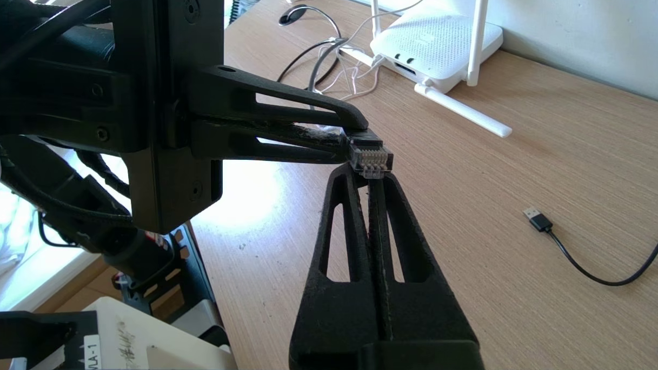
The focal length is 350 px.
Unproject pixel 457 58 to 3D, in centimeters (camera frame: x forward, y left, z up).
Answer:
(49.7, -18.2, 18.0)

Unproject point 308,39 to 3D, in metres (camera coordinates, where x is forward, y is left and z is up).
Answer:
(0.799, 0.046, 0.332)

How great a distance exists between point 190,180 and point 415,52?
1.575ft

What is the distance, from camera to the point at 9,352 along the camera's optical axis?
0.26 metres

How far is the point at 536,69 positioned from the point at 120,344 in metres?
0.56

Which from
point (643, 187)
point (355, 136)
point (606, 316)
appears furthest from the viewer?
point (643, 187)

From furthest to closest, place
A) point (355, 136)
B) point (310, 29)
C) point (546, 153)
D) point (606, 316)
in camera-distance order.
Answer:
1. point (310, 29)
2. point (546, 153)
3. point (606, 316)
4. point (355, 136)

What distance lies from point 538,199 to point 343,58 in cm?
45.9

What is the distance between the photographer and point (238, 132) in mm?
148

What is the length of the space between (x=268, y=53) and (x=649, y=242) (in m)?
0.79

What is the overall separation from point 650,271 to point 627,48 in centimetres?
23.3

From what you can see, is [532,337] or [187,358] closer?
[532,337]

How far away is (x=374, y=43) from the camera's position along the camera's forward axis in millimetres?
615

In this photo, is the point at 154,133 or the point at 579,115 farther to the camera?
the point at 579,115

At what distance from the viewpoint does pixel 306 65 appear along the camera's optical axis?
2.424ft

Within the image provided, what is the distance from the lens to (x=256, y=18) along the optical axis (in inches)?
40.30

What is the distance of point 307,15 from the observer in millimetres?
872

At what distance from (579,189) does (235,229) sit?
0.45 metres

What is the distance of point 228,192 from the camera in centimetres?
61.1

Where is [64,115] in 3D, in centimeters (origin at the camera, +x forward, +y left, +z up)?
(14.2, 10.7, 2.8)

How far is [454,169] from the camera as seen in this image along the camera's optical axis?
0.43m

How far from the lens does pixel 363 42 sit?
26.98 inches

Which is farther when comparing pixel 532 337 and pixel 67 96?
pixel 532 337
